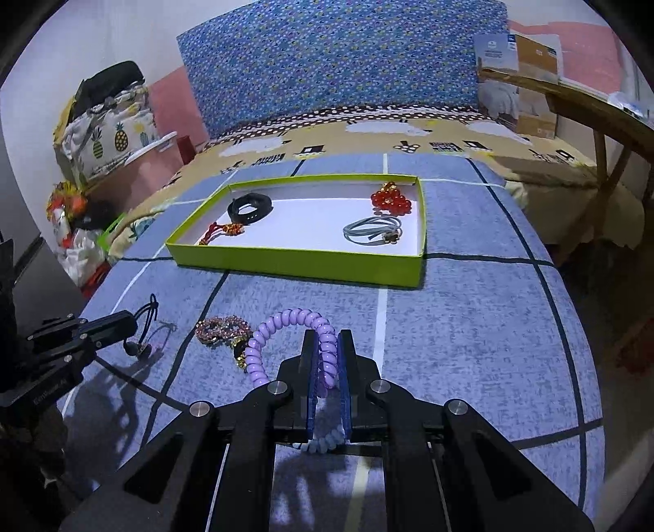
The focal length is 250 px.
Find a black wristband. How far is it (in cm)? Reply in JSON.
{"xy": [262, 204], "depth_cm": 32.4}
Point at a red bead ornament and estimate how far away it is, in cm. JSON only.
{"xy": [389, 198], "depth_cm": 27.1}
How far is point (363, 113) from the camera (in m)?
1.09
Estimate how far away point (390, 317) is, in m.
0.18
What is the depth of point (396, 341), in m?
0.17
